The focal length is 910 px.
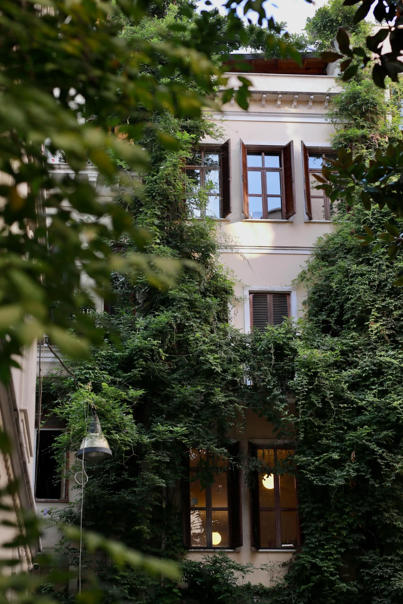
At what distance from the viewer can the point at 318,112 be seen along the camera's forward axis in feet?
78.6

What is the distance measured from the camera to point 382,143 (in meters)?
22.0

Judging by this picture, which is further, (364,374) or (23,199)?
(364,374)

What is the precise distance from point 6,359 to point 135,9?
1.22m

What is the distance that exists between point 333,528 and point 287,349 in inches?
154

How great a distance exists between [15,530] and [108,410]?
33.3ft

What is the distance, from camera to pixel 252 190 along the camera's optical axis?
23399 mm

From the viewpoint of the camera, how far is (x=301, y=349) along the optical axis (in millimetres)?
19778

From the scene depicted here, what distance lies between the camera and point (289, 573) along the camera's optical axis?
753 inches

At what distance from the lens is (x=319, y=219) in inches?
908

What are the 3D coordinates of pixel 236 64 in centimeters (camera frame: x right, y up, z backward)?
(14, 94, -365)

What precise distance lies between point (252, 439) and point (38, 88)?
18802mm

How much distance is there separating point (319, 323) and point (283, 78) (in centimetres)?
685

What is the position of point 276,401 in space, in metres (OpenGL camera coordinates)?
(1.62, -2.16, -19.71)

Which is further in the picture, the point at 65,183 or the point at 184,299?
the point at 184,299

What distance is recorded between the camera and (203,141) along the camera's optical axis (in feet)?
75.7

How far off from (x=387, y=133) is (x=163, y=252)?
695 cm

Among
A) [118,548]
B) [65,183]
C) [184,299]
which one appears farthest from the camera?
[184,299]

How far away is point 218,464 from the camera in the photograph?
19772mm

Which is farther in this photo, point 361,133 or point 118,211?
point 361,133

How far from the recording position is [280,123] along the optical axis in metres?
23.8

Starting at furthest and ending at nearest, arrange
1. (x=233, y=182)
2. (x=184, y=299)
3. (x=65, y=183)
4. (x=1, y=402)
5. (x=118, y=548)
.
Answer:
(x=233, y=182) > (x=184, y=299) > (x=1, y=402) > (x=65, y=183) > (x=118, y=548)

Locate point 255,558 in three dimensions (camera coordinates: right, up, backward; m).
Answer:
(1.19, -5.59, -19.76)
